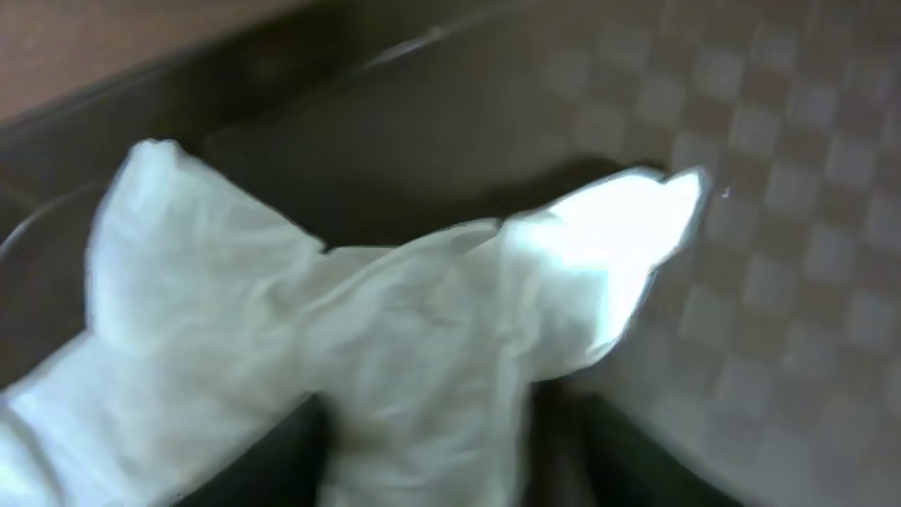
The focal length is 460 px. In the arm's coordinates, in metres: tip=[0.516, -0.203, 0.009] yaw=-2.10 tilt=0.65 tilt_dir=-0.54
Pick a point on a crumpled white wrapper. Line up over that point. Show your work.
Crumpled white wrapper: pixel (368, 324)
Going straight down, the gripper lands at: (449, 414)
Gap right in the image ≈ -0.018 m
Gap up in the image ≈ 0.019 m
Image right, in the arm's axes = (cos(yaw), sin(yaw)) = (cos(-2.10), sin(-2.10)) = (-0.505, -0.863)
Image up, in the arm's axes = (-sin(yaw), cos(yaw)) = (0.863, -0.505)
Move = gap right · image right + gap up · image up = -0.018 · (-0.505, -0.863) + 0.019 · (0.863, -0.505) = (0.025, 0.006) m
Target = tip + move = (0.516, -0.203) + (0.025, 0.006) = (0.541, -0.197) m
Length of the move = √(0.025² + 0.006²) = 0.026 m
Lined up already (within 0.02 m)? 0.026 ≥ 0.02, so no
